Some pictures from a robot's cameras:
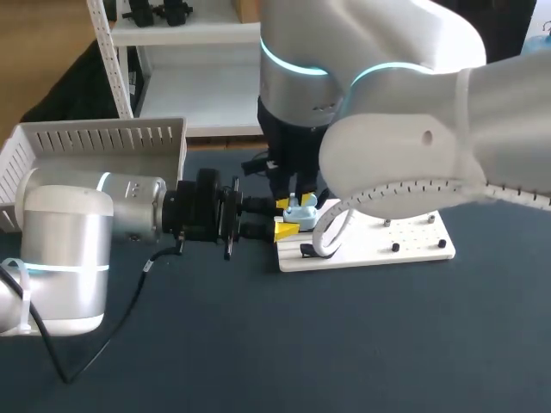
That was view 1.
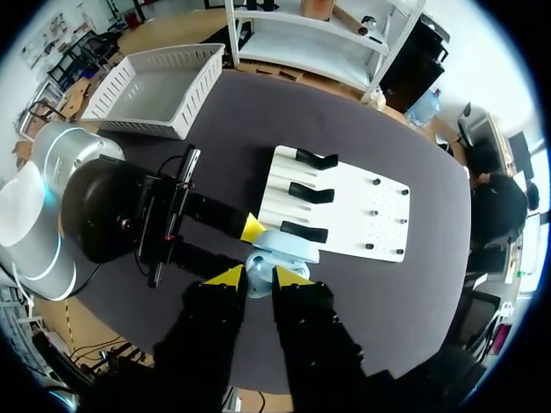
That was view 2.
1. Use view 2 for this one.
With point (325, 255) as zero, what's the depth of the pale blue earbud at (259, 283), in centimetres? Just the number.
-17.7
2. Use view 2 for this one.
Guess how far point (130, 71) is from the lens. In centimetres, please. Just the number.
30.6
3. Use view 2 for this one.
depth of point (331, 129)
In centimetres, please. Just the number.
33.7
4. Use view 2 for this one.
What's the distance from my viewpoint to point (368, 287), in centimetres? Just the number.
28.9
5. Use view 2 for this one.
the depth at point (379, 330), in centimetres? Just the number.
27.5
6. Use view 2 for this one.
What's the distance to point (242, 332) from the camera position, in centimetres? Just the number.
26.0
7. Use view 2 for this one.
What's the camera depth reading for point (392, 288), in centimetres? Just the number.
29.2
